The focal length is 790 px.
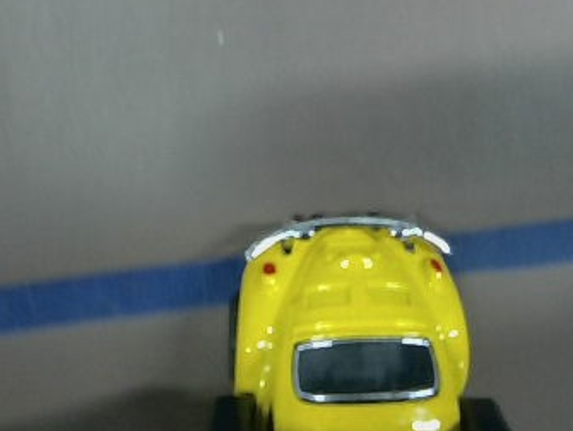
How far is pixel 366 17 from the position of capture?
15.9 centimetres

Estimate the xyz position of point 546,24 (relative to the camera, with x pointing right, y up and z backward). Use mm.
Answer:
(54, 40, -162)

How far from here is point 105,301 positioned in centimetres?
16.7

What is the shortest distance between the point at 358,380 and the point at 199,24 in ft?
0.25

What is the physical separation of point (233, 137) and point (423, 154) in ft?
0.13

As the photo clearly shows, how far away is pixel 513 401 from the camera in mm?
180

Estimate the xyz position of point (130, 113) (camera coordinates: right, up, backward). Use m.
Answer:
(-0.031, 0.021, -0.159)

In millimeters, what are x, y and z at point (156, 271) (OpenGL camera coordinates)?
(-27, -11, -167)

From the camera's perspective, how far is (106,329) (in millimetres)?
168

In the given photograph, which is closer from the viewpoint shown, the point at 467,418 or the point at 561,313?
the point at 467,418

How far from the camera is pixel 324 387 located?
5.57 inches

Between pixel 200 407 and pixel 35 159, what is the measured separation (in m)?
0.06

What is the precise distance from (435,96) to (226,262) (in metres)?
0.06

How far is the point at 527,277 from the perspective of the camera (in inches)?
6.84

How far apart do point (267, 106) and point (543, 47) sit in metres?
0.06

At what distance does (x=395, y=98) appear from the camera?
163 millimetres

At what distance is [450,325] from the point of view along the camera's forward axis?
0.495 ft

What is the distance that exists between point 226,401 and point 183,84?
0.06 metres

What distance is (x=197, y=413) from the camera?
0.17m
